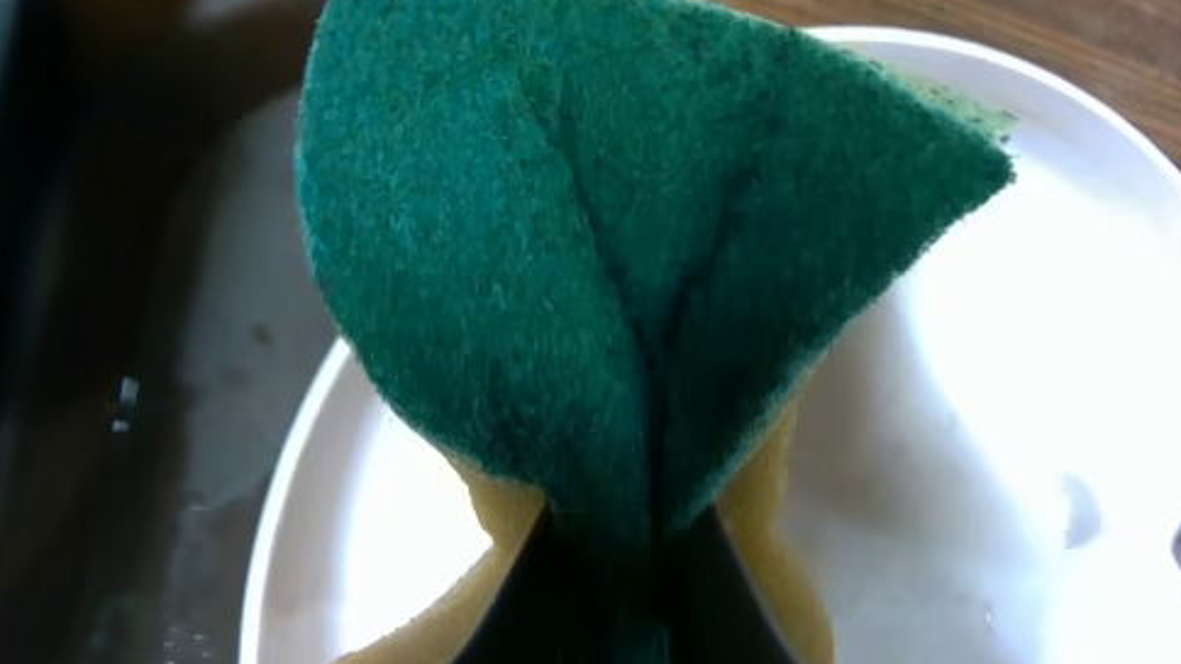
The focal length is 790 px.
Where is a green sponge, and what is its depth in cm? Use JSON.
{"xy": [623, 184], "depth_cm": 7.8}
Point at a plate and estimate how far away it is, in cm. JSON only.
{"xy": [1048, 401], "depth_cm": 16.7}
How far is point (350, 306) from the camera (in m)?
0.081
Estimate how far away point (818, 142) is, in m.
0.076
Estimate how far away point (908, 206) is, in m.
0.075
